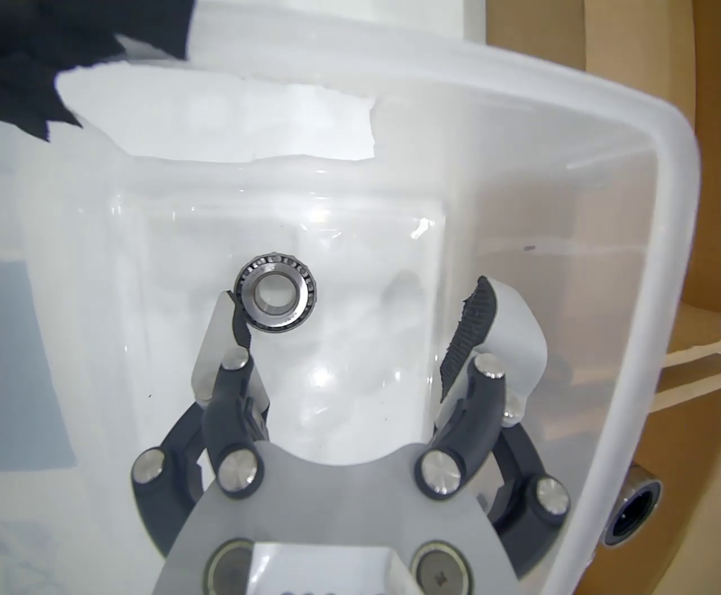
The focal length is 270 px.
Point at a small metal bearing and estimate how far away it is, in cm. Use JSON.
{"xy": [266, 316], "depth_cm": 13.1}
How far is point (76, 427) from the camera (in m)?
0.133
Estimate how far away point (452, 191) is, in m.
0.142
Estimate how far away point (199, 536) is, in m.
0.048
